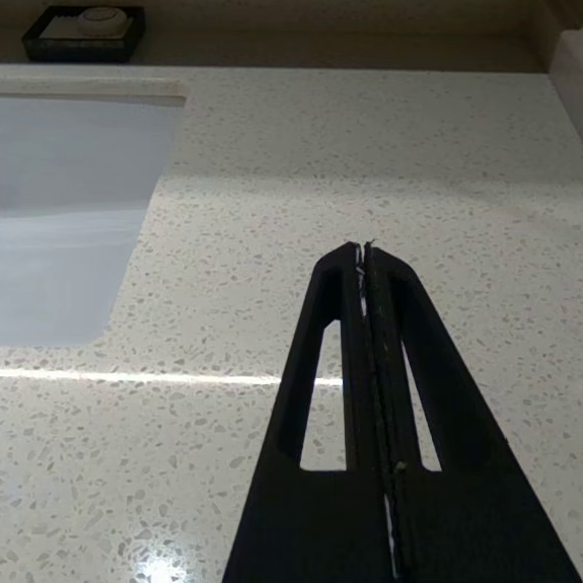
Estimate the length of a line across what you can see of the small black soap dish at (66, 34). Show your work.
True size ≈ 10.8 cm
Endpoints: (24, 34), (143, 34)
Apparent size = 143 - 24 = 119 px
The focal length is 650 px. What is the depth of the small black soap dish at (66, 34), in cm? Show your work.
Depth = focal length * true size / apparent size = 650 * 10.8 / 119 = 59.0 cm
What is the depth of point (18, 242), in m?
0.629
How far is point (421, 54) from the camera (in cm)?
61.1
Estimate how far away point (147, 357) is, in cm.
33.6
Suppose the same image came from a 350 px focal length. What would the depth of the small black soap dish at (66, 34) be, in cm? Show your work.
Depth = focal length * true size / apparent size = 350 * 10.8 / 119 = 31.8 cm
